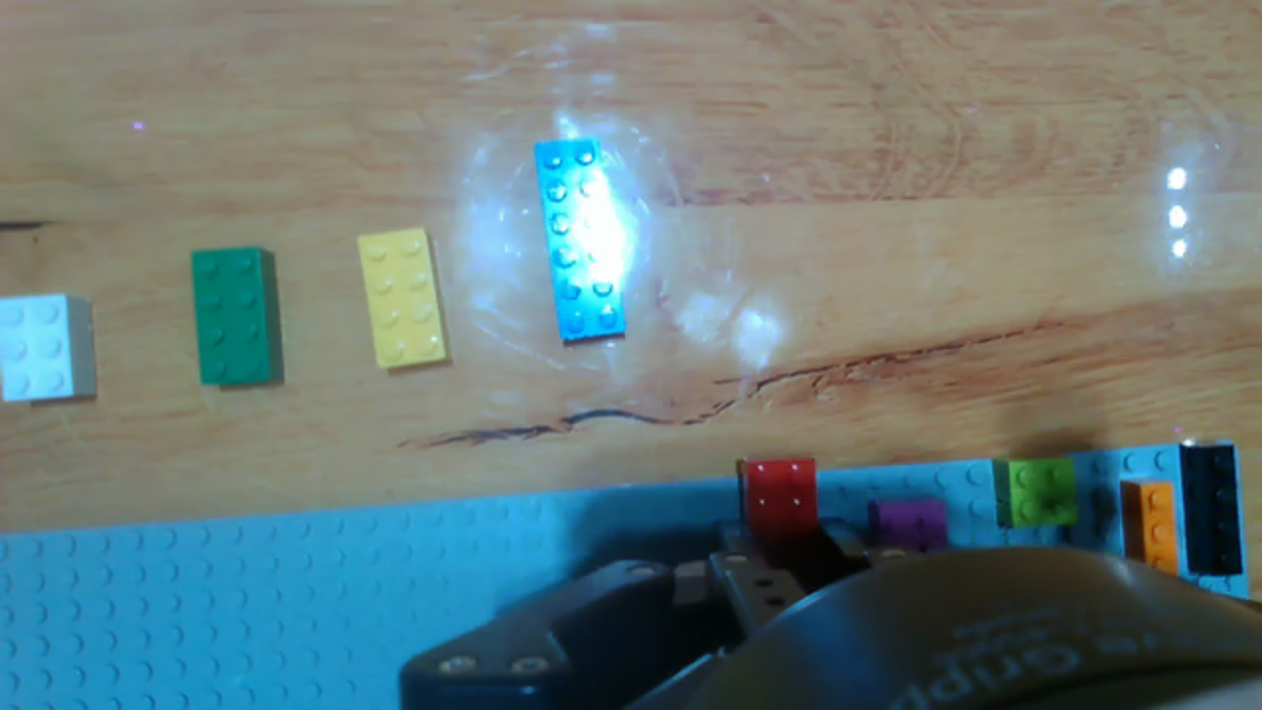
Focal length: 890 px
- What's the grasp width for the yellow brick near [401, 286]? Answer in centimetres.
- 1.6 centimetres.
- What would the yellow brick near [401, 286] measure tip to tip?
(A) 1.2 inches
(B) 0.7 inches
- (A) 1.2 inches
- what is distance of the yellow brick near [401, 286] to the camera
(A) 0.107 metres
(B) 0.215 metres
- (B) 0.215 metres
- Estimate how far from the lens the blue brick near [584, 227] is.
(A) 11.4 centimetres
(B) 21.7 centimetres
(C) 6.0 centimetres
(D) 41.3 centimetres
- (B) 21.7 centimetres
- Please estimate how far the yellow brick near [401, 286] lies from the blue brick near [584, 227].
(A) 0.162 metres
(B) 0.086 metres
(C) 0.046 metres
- (C) 0.046 metres
